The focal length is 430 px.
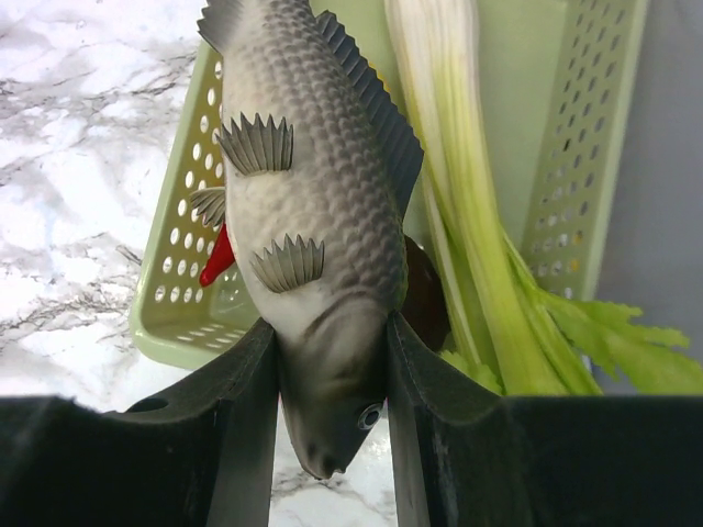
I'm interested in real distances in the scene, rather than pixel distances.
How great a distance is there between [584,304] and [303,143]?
0.14 metres

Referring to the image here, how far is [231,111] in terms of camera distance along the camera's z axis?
12.2cm

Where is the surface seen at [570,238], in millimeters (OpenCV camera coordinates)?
(112, -14, 221)

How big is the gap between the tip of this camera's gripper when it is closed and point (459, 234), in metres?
0.10

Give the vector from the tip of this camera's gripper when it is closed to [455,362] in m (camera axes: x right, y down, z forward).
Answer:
(0.052, 0.025, 0.048)

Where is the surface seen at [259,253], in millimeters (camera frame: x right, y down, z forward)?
(-26, -3, 118)

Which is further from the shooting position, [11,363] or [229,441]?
[11,363]

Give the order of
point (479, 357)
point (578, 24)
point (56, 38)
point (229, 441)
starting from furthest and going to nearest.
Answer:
point (56, 38), point (578, 24), point (479, 357), point (229, 441)

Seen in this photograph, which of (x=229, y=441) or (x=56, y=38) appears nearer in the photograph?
(x=229, y=441)

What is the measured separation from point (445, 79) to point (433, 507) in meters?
0.22

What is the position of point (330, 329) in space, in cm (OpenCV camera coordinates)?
(-0.7, 1.8, 11.8)

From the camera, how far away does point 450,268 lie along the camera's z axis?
22.4 cm

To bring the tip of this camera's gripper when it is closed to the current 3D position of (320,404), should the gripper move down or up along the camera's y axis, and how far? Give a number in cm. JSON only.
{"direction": "down", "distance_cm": 1.9}

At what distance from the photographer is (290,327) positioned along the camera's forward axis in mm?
120

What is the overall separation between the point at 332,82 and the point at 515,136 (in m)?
0.20

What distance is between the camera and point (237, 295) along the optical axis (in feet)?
0.92

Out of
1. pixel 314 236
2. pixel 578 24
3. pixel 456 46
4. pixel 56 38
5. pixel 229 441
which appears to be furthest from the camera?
pixel 56 38

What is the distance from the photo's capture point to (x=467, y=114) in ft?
0.73

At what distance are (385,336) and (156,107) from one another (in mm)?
257

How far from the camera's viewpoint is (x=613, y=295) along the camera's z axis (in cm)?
27.8

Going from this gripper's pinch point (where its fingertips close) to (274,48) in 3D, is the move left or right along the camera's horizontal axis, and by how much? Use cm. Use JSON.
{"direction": "left", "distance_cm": 1.8}

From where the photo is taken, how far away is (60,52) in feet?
0.98

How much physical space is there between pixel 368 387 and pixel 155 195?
23.0 centimetres

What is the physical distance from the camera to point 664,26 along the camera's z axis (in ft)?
0.76

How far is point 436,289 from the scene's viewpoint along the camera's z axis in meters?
0.23

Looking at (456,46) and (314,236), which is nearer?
(314,236)

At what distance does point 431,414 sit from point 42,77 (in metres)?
0.36
